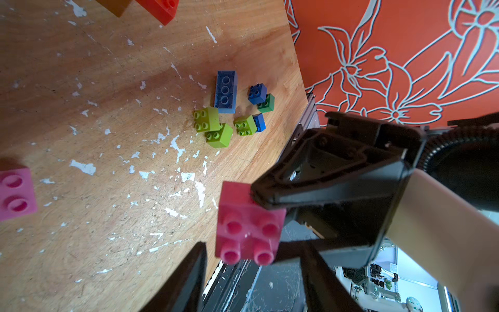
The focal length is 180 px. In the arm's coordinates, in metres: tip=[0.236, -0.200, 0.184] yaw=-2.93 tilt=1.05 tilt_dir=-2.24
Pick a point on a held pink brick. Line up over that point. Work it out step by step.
Held pink brick: pixel (248, 215)
Where the gripper would land: (252, 249)
Error right in the image ~ -0.008 m
Error up in the image ~ 0.018 m
Image right, in the arm's axes = (cos(yaw), sin(yaw)) = (cos(-2.93), sin(-2.93)) = (-0.978, -0.210)
Image up, in the arm's axes = (-sin(yaw), cos(yaw)) = (0.210, -0.978)
Move = error right * image right + error up * image up = -0.008 * (-0.978, -0.210) + 0.018 * (0.210, -0.978) = (0.012, -0.016) m
Goal = tip + move = (0.236, -0.200) + (0.012, -0.016) = (0.248, -0.216) m
Length of the move = sqrt(0.012**2 + (-0.016)**2) = 0.02000 m
Already lined up (within 0.02 m)? 0.02000 >= 0.02, so no
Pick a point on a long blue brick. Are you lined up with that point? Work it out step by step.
Long blue brick: pixel (225, 92)
Where the gripper would land: (252, 249)
Error right in the image ~ 0.121 m (as if seen from straight overhead; perspective puts the point's pixel left of the landing spot)
Error up in the image ~ 0.166 m
Image right, in the arm's axes = (cos(yaw), sin(yaw)) = (cos(-2.93), sin(-2.93)) = (-0.978, -0.210)
Image up, in the arm's axes = (-sin(yaw), cos(yaw)) = (0.210, -0.978)
Move = error right * image right + error up * image up = 0.121 * (-0.978, -0.210) + 0.166 * (0.210, -0.978) = (-0.083, -0.188) m
Goal = tip + move = (0.236, -0.200) + (-0.083, -0.188) = (0.153, -0.388) m
Length of the move = sqrt((-0.083)**2 + (-0.188)**2) = 0.206 m
Lined up (within 0.02 m)? 0.206 >= 0.02, so no
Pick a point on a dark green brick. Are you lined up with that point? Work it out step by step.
Dark green brick: pixel (267, 103)
Where the gripper would land: (252, 249)
Error right in the image ~ 0.239 m
Error up in the image ~ 0.182 m
Image right, in the arm's axes = (cos(yaw), sin(yaw)) = (cos(-2.93), sin(-2.93)) = (-0.978, -0.210)
Image up, in the arm's axes = (-sin(yaw), cos(yaw)) = (0.210, -0.978)
Move = error right * image right + error up * image up = 0.239 * (-0.978, -0.210) + 0.182 * (0.210, -0.978) = (-0.196, -0.228) m
Goal = tip + move = (0.236, -0.200) + (-0.196, -0.228) = (0.040, -0.428) m
Length of the move = sqrt((-0.196)**2 + (-0.228)**2) = 0.301 m
Lined up (within 0.02 m)? 0.301 >= 0.02, so no
